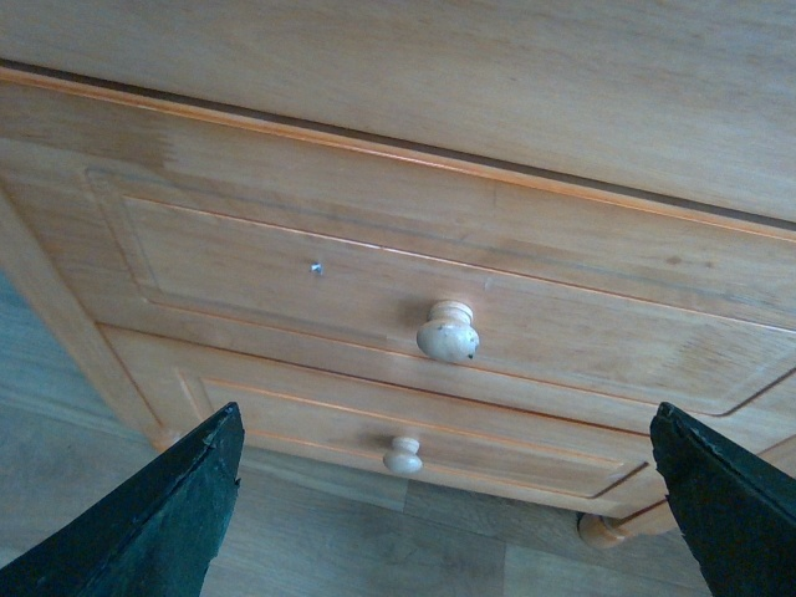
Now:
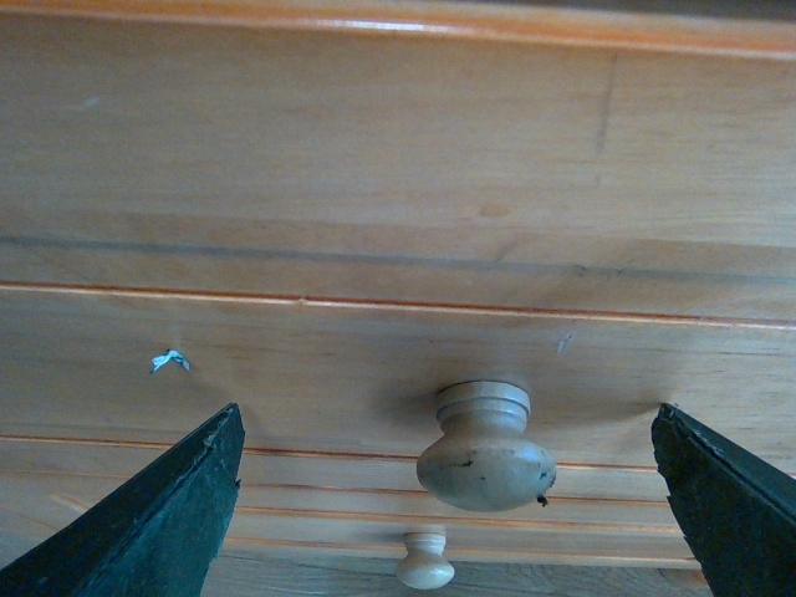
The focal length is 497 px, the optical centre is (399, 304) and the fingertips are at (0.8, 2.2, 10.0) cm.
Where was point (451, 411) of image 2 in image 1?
[436, 312]
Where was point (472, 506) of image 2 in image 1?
[438, 353]
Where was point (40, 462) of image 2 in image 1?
[196, 333]
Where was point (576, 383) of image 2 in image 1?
[494, 308]
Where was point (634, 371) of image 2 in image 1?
[519, 304]
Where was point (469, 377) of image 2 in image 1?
[446, 297]
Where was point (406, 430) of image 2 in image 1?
[411, 330]
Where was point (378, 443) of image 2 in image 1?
[395, 339]
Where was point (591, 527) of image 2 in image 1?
[513, 442]
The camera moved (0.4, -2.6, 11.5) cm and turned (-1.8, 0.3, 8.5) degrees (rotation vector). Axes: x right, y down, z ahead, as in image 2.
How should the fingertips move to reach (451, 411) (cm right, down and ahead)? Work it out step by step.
Match in image 1: (436, 312)
Lens distortion: small
Without the rotation = (436, 312) rotated by (1.8, -0.3, -8.5) degrees = (433, 291)
Shift in y = 291 - 411 = -120 px
Pixels from centre = 291 - 304 = -13 px
Depth = (focal length · move down - pixels from centre · move ahead) / shift = (497 · (-2.6) - (-13) · 11.5) / (-120) = (-1292.2 - (-149.5)) / (-120) = -1142.7 / (-120) = 9.5 cm
Right of the camera = (x - centre x) · depth / focal length = (451 - 399) · 9.5 / 497 = 1.0 cm
Down from the camera = (y - centre y) · depth / focal length = (411 - 304) · 9.5 / 497 = 2.0 cm
Offset = (right, down, depth) - fingertips = (1.0, 2.0, 9.5) - (0.8, 2.2, 10.0) = (0.2, -0.2, -0.5) cm
Would closing now pinch that exact spot? yes
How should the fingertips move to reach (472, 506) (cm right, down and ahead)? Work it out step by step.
Match in image 1: (438, 353)
Lens distortion: small
Without the rotation = (438, 353) rotated by (1.8, -0.3, -8.5) degrees = (441, 331)
Shift in y = 331 - 506 = -175 px
Pixels from centre = 331 - 304 = 27 px
Depth = (focal length · move down - pixels from centre · move ahead) / shift = (497 · (-2.6) - 27 · 11.5) / (-175) = (-1292.2 - 310.5) / (-175) = -1602.7 / (-175) = 9.2 cm
Right of the camera = (x - centre x) · depth / focal length = (472 - 399) · 9.2 / 497 = 1.4 cm
Down from the camera = (y - centre y) · depth / focal length = (506 - 304) · 9.2 / 497 = 3.7 cm
Offset = (right, down, depth) - fingertips = (1.4, 3.7, 9.2) - (0.8, 2.2, 10.0) = (0.6, 1.5, -0.8) cm
Would closing now pinch that exact spot? yes
